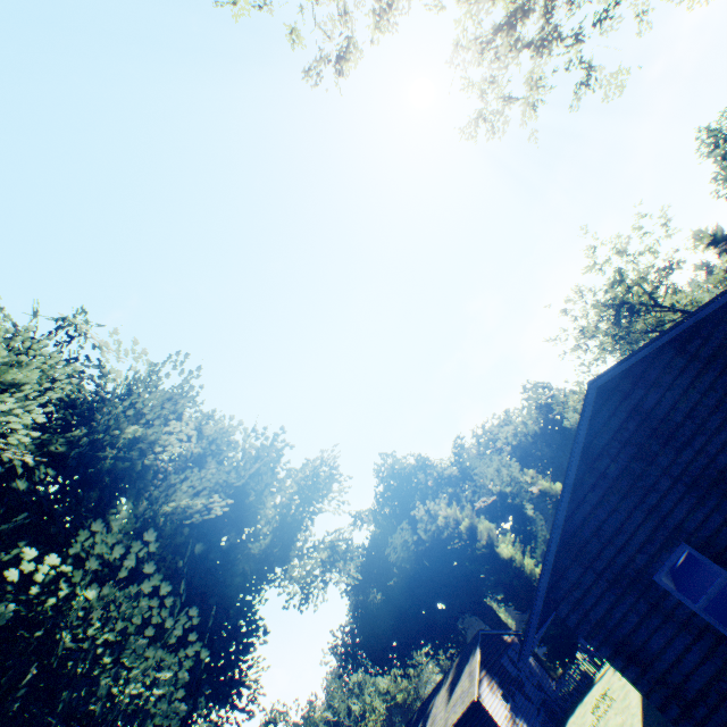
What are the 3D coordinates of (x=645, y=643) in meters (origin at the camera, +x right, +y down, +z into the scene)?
(6.01, 5.96, 7.73)

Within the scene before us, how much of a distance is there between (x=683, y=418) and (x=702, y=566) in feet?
46.8

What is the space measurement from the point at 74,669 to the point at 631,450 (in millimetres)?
18879

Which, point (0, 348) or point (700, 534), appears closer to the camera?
point (700, 534)

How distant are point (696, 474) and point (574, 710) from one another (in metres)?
26.3

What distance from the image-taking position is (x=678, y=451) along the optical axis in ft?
26.8

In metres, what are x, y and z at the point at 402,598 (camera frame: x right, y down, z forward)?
(4.07, 24.34, 37.72)

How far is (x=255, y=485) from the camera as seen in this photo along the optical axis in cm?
2841

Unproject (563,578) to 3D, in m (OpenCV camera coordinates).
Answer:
(4.86, 5.22, 8.82)

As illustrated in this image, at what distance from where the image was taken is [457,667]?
90.5 feet

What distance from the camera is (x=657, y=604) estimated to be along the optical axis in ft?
25.5

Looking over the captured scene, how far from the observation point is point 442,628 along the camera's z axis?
36.2 metres

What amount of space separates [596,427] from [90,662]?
1783 centimetres

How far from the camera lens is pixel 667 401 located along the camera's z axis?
27.9ft

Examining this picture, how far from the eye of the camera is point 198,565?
2473cm

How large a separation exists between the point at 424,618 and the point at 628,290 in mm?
43030

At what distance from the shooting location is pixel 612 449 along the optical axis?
29.2 feet

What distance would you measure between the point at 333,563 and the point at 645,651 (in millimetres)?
25585

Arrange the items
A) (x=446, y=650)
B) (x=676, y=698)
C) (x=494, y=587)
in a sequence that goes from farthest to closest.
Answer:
(x=446, y=650) → (x=494, y=587) → (x=676, y=698)

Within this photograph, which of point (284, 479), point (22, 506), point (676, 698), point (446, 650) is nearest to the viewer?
point (676, 698)

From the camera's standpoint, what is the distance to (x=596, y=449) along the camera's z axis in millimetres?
9078

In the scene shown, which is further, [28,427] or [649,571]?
[28,427]

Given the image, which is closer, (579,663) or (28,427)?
(28,427)
